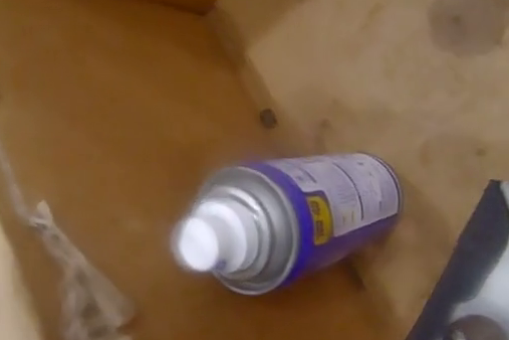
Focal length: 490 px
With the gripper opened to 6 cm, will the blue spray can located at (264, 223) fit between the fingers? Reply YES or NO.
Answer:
YES
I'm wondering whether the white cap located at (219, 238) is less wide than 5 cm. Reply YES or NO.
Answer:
YES
